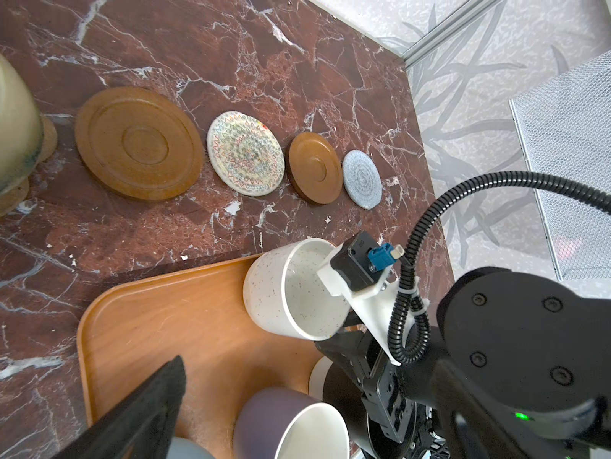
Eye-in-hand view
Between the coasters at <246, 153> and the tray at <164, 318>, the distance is 199 mm.
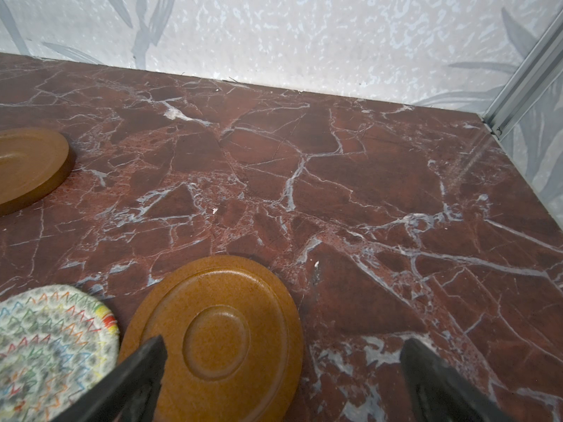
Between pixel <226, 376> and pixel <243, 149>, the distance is 208 mm.
